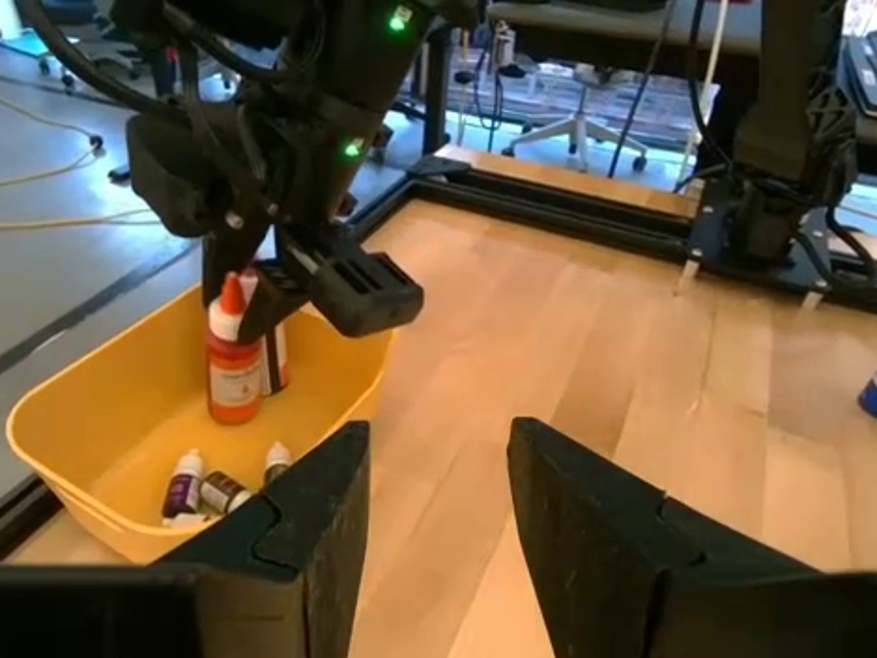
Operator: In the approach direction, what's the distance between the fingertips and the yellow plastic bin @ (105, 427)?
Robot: Roughly 23.4 centimetres.
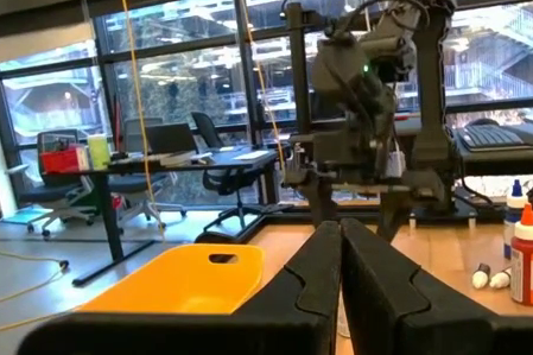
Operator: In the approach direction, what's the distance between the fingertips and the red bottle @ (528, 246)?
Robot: Roughly 28.2 centimetres.
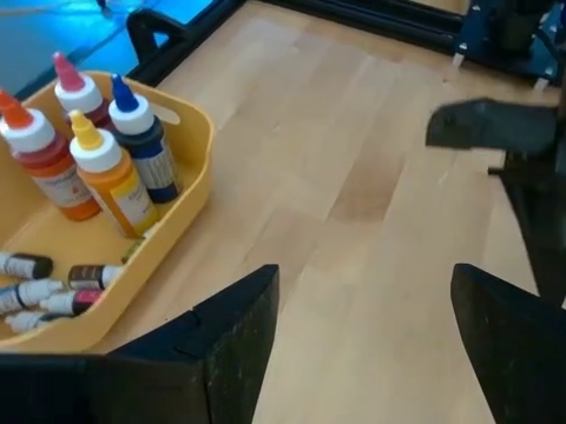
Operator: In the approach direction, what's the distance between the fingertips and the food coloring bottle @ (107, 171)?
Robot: Roughly 15.0 centimetres.
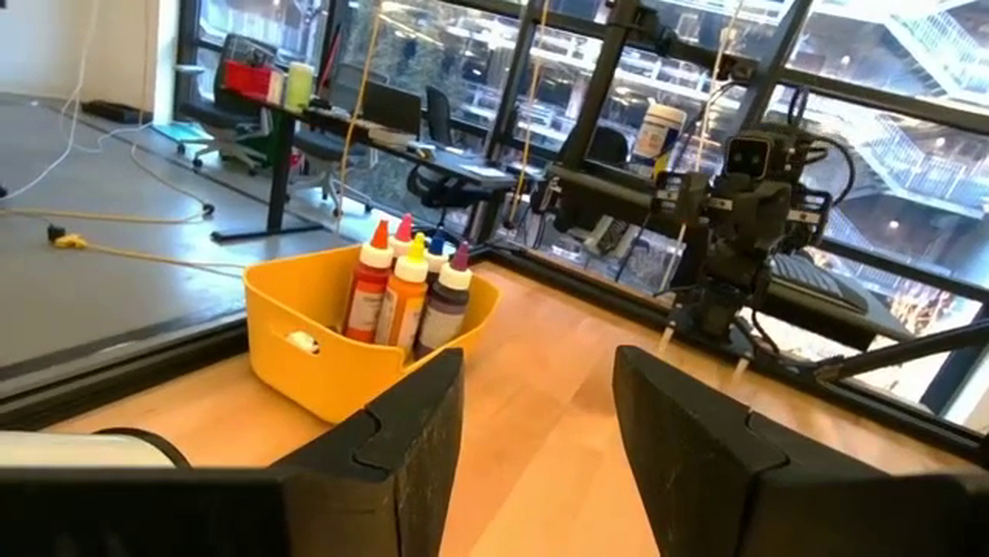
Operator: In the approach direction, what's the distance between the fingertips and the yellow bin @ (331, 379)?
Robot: Roughly 19.7 centimetres.
